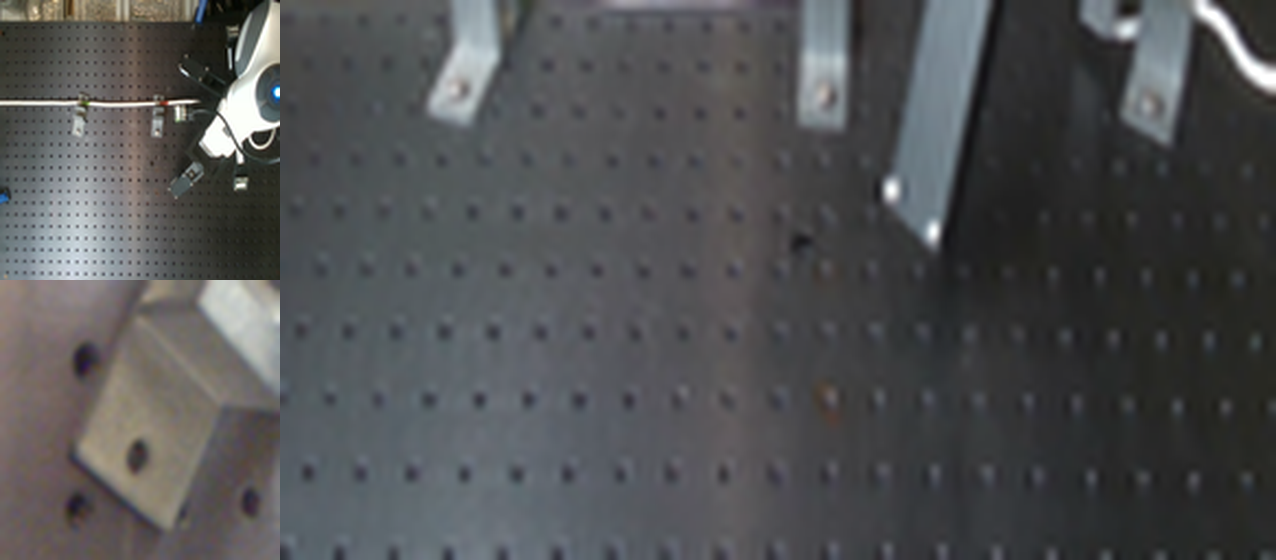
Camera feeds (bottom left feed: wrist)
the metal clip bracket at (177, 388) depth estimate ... 0.127 m
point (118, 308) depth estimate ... 0.123 m
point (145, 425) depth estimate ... 0.124 m
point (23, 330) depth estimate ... 0.112 m
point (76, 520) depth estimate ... 0.127 m
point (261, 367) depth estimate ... 0.109 m
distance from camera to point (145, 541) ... 0.129 m
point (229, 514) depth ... 0.141 m
